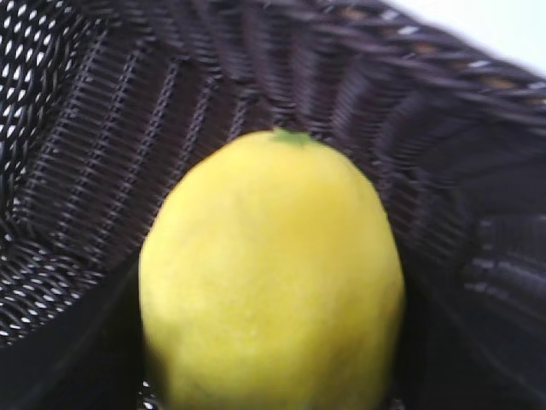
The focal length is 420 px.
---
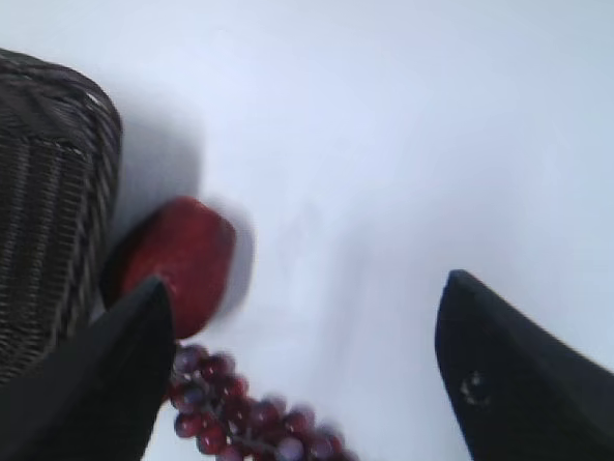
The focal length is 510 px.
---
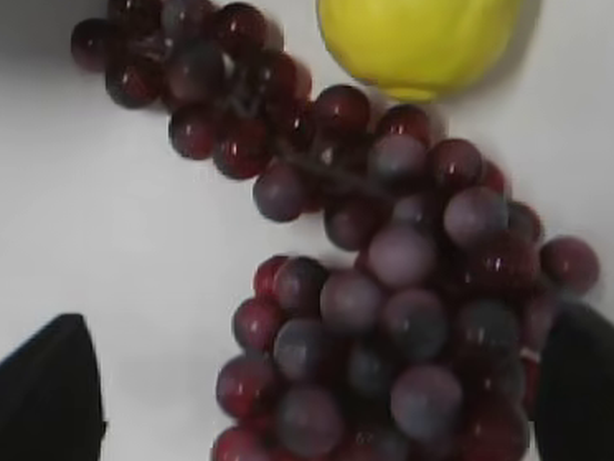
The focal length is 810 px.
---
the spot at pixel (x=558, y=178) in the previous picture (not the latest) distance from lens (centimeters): 34.7
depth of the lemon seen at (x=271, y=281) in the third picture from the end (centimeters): 7.8
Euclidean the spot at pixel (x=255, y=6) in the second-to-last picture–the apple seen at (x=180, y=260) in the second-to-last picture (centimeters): 17.8
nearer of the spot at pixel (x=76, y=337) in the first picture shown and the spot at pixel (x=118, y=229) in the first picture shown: spot at pixel (x=76, y=337) in the first picture shown
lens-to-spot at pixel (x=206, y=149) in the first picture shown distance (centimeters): 23.1
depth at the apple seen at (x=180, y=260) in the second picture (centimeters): 28.2
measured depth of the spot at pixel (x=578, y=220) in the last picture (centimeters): 27.5
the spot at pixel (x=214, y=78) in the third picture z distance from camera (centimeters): 25.9
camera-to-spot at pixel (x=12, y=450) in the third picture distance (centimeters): 9.3
